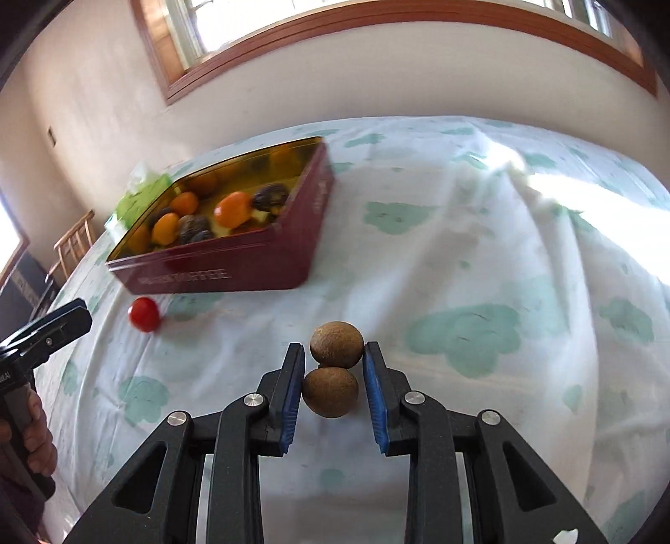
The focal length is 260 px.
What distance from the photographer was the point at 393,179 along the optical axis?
0.248 metres

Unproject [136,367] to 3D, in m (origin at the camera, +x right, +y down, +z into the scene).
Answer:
(-0.168, 0.070, 0.163)

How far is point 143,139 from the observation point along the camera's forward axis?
766 millimetres

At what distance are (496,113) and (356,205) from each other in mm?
503

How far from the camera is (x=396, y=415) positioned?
0.069 metres

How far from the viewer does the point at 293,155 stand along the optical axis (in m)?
0.272

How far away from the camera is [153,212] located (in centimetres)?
27.1

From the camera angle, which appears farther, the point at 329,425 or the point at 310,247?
the point at 310,247

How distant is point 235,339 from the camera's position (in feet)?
0.528

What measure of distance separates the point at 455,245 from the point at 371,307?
7.8 centimetres

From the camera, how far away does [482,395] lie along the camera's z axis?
104mm

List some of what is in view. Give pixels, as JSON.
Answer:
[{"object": "wooden chair", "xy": [73, 247]}]

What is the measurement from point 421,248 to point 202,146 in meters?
0.920

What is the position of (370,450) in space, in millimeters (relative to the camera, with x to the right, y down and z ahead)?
(17, 76, 101)

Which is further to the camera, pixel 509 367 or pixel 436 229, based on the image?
pixel 436 229

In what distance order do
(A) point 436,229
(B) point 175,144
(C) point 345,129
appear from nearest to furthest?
(A) point 436,229 < (C) point 345,129 < (B) point 175,144

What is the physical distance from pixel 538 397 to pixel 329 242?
0.180 m

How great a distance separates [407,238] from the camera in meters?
0.185
